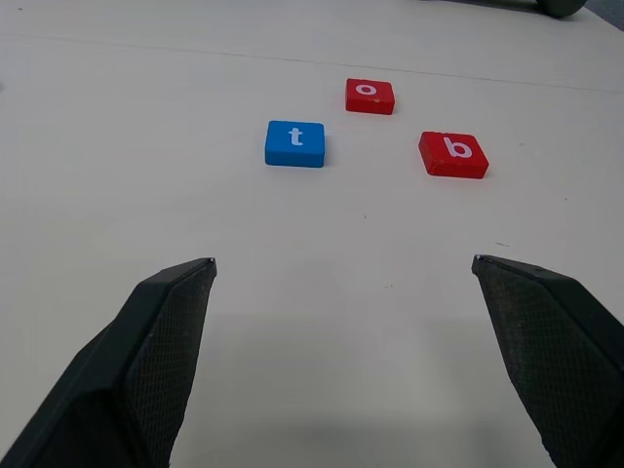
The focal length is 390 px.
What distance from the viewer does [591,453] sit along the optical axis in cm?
6.2

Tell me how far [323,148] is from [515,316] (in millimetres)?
144

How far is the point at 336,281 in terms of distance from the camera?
156mm

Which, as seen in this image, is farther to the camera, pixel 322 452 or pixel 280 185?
pixel 280 185

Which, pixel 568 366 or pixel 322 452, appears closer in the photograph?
pixel 568 366

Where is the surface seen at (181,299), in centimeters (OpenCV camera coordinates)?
(-2.5, 1.4, 7.9)

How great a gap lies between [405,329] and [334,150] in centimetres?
12.5

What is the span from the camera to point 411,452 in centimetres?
11.2

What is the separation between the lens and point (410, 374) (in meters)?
0.128

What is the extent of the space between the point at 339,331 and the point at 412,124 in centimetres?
17.4

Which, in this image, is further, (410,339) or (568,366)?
(410,339)

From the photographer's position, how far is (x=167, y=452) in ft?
0.233

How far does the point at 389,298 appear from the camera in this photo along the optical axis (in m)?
0.150

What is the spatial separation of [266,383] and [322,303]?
3.8cm

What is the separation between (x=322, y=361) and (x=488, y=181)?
15.4 cm

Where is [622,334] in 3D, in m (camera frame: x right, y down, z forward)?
(0.052, 0.017, 0.063)

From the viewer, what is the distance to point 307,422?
4.53 inches

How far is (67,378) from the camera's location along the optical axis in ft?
0.191

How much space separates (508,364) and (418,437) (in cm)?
4.3

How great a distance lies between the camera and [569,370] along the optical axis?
0.067 metres

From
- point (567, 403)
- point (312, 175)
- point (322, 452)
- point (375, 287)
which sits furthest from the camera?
point (312, 175)

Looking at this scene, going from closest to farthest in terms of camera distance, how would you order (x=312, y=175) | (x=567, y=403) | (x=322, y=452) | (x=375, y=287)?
(x=567, y=403) → (x=322, y=452) → (x=375, y=287) → (x=312, y=175)

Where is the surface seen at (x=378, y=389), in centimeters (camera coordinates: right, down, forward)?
(2.4, 5.1, 12.5)
